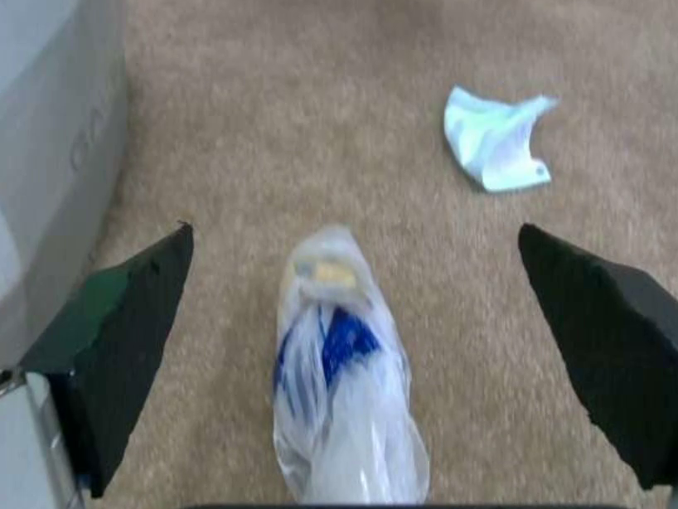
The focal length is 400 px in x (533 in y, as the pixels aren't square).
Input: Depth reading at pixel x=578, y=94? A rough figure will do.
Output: About 0.47 m
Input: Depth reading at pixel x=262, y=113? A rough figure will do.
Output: About 0.41 m
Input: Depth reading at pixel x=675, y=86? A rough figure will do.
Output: About 0.50 m
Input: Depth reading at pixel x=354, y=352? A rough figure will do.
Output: About 0.21 m
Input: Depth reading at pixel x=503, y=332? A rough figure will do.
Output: About 0.28 m
